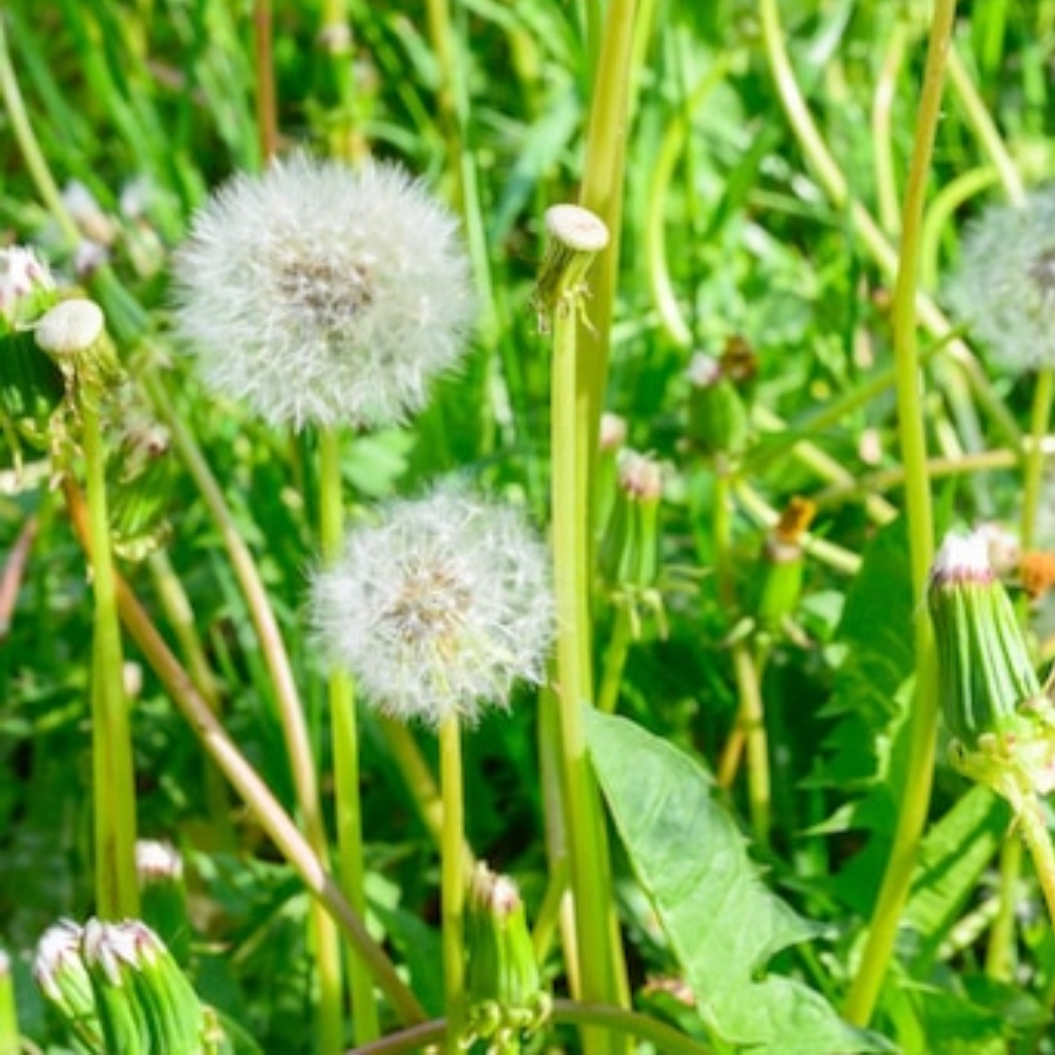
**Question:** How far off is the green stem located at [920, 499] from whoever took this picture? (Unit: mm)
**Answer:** 522 mm

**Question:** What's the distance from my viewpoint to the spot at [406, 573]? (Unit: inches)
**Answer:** 20.2 in

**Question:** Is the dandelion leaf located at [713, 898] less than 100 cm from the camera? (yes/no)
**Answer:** yes

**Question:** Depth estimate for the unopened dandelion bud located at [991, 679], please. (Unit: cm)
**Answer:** 47.2 cm

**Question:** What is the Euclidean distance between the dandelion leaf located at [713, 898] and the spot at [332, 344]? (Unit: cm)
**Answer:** 9.4 cm

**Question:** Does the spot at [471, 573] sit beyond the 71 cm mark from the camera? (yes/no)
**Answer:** no

